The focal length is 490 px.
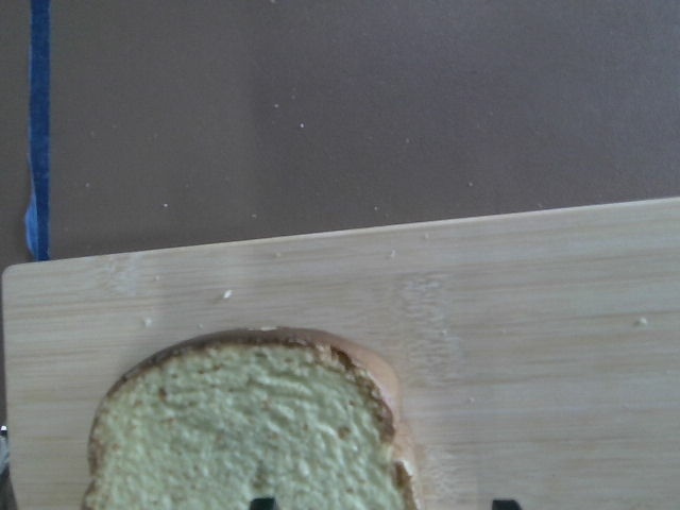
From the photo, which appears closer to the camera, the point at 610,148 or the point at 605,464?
the point at 605,464

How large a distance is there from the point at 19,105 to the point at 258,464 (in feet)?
0.61

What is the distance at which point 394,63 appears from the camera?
0.19 meters

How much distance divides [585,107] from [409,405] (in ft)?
0.41

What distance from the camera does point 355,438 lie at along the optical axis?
149 mm

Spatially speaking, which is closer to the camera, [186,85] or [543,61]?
[543,61]

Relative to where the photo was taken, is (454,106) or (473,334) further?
(454,106)

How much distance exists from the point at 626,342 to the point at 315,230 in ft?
0.37

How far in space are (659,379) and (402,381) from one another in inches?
3.19

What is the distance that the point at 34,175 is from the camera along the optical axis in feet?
0.69

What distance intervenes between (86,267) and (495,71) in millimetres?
171

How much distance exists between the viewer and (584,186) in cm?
17.7

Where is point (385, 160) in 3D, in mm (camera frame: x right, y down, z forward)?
(17, -35, 188)

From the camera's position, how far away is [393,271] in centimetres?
17.0

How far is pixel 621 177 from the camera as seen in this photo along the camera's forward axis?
0.574ft

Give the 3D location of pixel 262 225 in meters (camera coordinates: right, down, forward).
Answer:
(-0.031, -0.011, 0.195)

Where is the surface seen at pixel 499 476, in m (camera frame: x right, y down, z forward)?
(0.052, 0.073, 0.160)

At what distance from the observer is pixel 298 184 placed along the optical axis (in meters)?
0.19

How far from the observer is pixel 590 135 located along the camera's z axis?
17.7 centimetres

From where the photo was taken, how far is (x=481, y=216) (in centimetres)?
18.2

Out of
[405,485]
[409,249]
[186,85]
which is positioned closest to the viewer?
[405,485]

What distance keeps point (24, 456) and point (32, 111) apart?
143 millimetres

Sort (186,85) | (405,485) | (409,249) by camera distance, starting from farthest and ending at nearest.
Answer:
1. (186,85)
2. (409,249)
3. (405,485)
